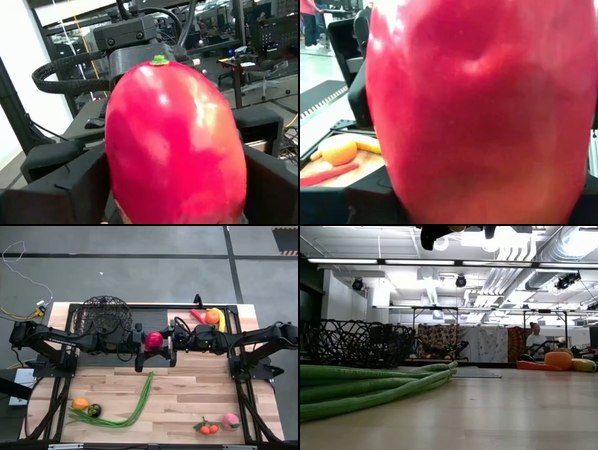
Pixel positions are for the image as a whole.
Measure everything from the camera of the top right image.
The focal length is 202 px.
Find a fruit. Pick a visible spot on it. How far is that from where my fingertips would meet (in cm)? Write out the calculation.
Where the fingertips would meet: pixel (473, 148), depth ≈ 11.0 cm
Fruit: pixel (485, 112), depth ≈ 4.7 cm
Forward = object depth - fingertip depth = 4.7 - 11.0 = -6.3 cm
Right of the fingertips ≈ -0.3 cm
Down from the fingertips ≈ -1.9 cm
Total distance = √(forward² + right² + down²) = √((-6.3)² + (-0.3)² + (-1.9)²) = 6.6 cm
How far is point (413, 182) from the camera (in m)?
0.06
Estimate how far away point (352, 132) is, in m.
0.60
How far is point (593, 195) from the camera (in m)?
0.05
